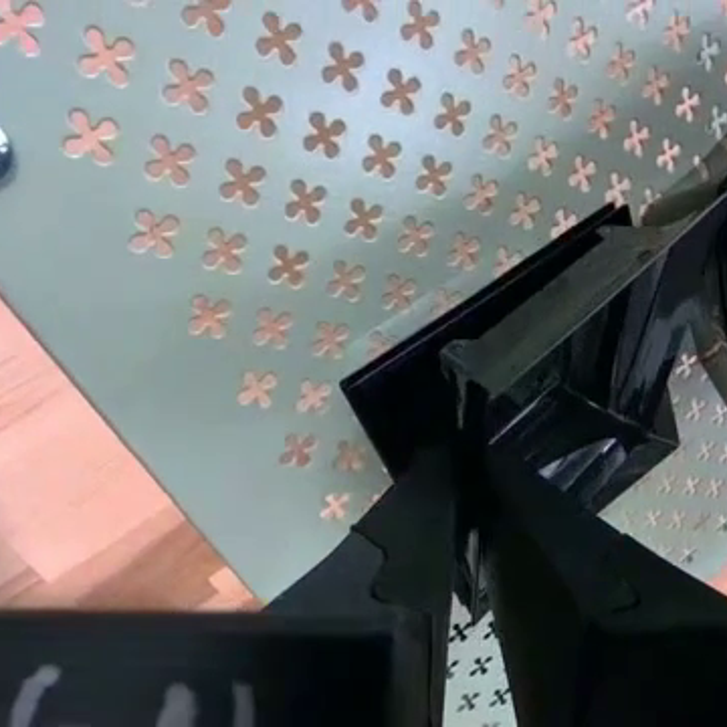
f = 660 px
| the green perforated stand at pixel (273, 180) offset from gripper (L/R) | Left: 1.3 inches. |
| the green perforated stand at pixel (273, 180) depth | 4.1 inches. |
